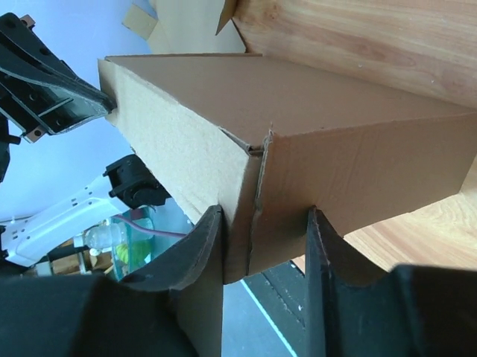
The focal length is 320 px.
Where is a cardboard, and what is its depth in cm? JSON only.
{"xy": [269, 137], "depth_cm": 11.5}
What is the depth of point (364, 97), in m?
0.20
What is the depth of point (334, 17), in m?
0.30
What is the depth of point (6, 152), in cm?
37.4
